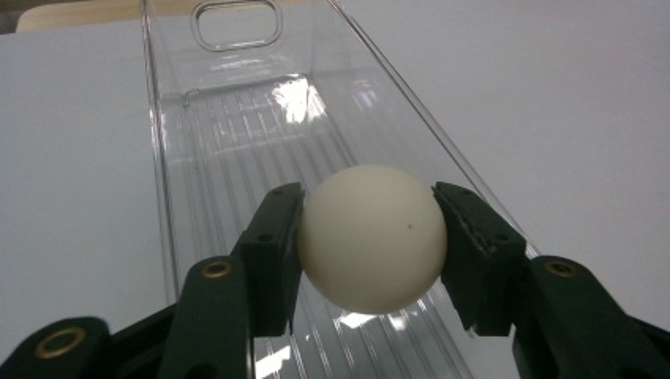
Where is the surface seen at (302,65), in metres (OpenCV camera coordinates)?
(-0.025, -0.096, 0.265)

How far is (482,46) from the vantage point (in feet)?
1.02

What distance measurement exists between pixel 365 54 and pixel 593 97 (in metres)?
0.19

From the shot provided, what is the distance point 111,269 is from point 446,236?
159 mm

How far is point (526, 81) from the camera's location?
0.28 metres

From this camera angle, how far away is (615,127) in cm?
25.3

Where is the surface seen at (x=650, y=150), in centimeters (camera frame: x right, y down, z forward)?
(22.2, -2.8, 24.0)

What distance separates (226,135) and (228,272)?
0.17 metres

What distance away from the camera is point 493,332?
2.93 inches

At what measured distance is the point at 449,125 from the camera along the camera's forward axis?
241mm

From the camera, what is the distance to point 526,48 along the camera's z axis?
1.029 ft

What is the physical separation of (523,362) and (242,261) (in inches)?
2.32

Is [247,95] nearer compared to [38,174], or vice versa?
[38,174]

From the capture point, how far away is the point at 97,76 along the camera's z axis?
0.25 metres

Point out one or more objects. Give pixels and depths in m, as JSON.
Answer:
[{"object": "white ball", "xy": [372, 237], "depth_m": 0.075}]

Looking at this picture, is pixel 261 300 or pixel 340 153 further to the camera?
pixel 340 153

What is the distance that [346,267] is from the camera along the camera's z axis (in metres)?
0.08

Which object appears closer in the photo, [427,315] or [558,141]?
[427,315]
